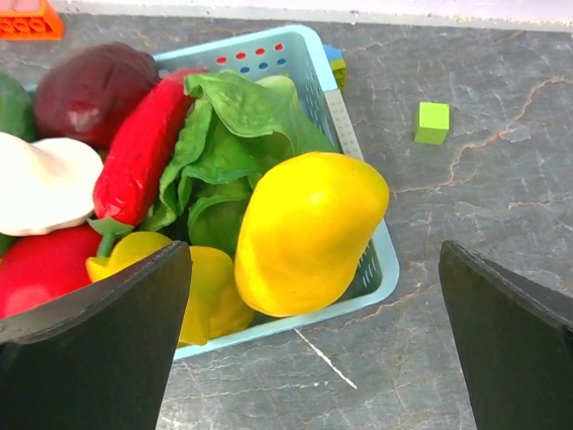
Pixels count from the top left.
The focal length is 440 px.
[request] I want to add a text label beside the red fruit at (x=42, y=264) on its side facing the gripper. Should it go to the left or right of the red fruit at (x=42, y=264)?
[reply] right
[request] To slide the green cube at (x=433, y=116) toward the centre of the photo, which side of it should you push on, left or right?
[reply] right
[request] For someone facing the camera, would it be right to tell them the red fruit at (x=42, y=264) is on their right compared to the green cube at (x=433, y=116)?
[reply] yes
